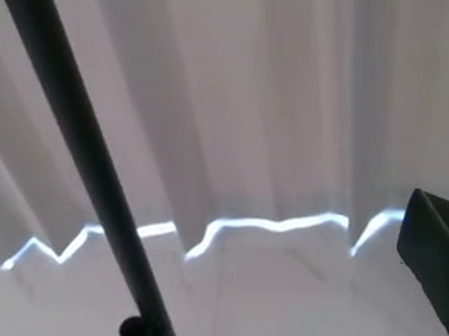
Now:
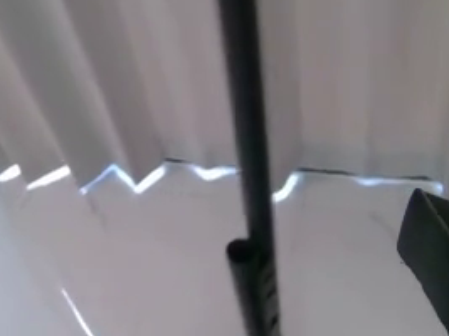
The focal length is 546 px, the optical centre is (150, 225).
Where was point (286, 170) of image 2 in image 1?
[203, 223]
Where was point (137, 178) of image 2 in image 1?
[58, 249]
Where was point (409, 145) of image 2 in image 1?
[311, 184]
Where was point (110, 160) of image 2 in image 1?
[28, 233]
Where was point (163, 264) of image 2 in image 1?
[96, 330]
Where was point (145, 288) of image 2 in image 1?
out of view
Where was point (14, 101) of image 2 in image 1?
out of view
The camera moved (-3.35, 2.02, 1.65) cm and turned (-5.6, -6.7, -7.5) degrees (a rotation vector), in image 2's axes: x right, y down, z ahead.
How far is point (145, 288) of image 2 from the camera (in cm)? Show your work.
Match in image 1: out of view, so can't triangulate
Depth ≈ 131.4 cm
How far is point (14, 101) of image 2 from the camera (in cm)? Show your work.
Match in image 1: out of view, so can't triangulate
Depth ≈ 142.2 cm
